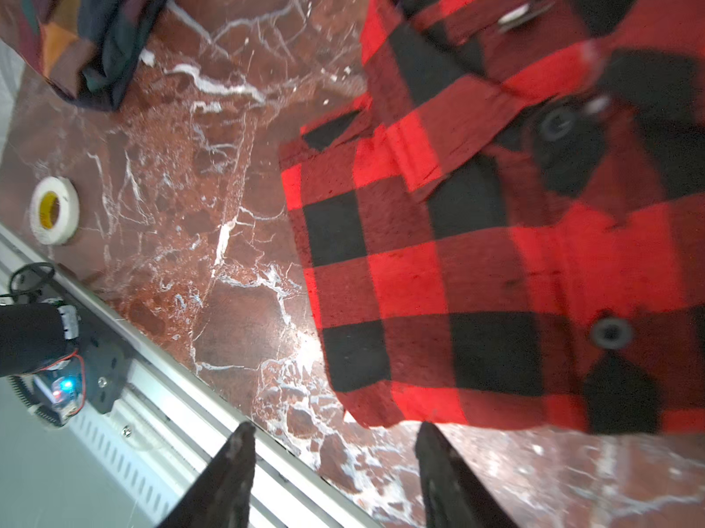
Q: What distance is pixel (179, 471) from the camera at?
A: Approximately 25.0 centimetres.
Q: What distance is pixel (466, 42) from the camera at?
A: Approximately 16.1 centimetres.
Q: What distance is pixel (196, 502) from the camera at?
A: Approximately 6.1 centimetres.
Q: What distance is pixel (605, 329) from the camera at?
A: Approximately 13.0 centimetres.
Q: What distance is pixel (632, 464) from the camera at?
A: Approximately 16.4 centimetres.
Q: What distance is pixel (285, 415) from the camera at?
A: Approximately 22.6 centimetres.
